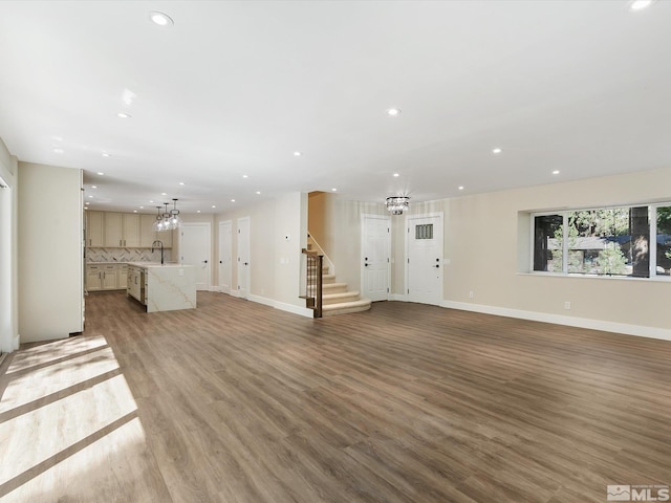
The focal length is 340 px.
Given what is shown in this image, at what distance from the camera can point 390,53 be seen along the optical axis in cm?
220

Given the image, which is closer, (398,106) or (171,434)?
(171,434)

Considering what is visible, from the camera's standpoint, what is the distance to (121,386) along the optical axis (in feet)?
11.3

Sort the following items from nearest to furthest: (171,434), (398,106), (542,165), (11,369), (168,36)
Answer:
(168,36)
(171,434)
(398,106)
(11,369)
(542,165)

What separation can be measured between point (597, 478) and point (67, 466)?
3265 mm

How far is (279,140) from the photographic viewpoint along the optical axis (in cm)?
395

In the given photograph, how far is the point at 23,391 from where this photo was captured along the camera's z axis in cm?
332

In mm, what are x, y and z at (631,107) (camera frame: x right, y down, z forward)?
(2617, -1274, 3018)

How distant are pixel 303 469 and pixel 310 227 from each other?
764cm

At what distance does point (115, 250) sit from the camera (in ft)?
36.4

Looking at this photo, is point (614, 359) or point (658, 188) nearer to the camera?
point (614, 359)

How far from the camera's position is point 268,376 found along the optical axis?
367 cm

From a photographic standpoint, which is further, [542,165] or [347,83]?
[542,165]

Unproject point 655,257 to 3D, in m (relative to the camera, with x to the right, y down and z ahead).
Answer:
(5.19, 0.09, 5.54)

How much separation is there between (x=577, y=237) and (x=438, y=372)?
4657mm

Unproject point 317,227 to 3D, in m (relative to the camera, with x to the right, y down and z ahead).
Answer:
(-0.49, -0.64, 9.20)

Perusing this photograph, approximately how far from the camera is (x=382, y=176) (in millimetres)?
5828

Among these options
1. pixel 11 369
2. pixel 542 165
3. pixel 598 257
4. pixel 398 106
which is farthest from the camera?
pixel 598 257

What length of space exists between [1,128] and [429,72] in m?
4.31

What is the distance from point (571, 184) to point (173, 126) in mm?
6498

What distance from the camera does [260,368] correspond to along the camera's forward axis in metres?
3.93

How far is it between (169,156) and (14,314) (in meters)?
3.03

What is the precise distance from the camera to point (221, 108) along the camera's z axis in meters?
3.05
